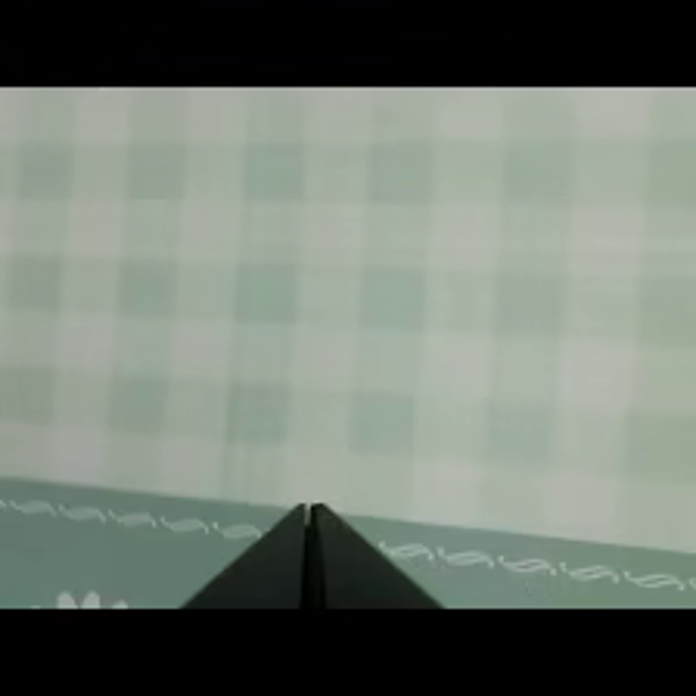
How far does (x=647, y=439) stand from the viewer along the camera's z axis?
407 millimetres

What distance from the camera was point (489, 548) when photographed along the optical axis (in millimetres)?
425

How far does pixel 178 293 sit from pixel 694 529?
1.108 feet

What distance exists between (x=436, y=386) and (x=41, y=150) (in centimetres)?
30.9

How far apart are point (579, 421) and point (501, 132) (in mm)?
176

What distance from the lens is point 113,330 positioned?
477mm

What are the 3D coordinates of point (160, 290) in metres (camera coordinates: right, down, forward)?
(-0.094, -0.064, 0.470)

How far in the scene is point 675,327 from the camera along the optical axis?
0.402 metres

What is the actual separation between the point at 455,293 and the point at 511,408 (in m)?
0.076

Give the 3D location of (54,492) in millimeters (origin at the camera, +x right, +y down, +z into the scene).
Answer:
(-168, 71, 482)

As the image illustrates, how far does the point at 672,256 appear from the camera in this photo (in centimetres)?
40.0

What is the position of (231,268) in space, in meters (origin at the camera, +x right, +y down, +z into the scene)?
(-0.046, -0.077, 0.460)

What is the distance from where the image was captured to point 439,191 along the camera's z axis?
43.0 centimetres

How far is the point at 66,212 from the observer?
1.583 feet

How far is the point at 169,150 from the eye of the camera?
0.468m

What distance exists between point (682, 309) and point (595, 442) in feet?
0.290

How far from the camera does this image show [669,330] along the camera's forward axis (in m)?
0.403

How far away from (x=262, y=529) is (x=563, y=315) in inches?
8.86
